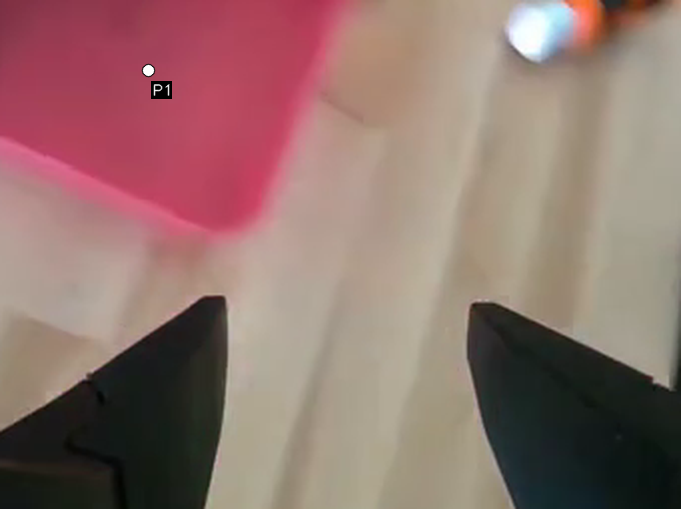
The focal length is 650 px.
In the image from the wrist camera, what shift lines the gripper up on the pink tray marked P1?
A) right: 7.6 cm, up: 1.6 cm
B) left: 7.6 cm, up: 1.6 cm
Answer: B) left: 7.6 cm, up: 1.6 cm
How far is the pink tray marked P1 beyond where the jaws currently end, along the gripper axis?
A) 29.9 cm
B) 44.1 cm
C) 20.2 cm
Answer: C) 20.2 cm
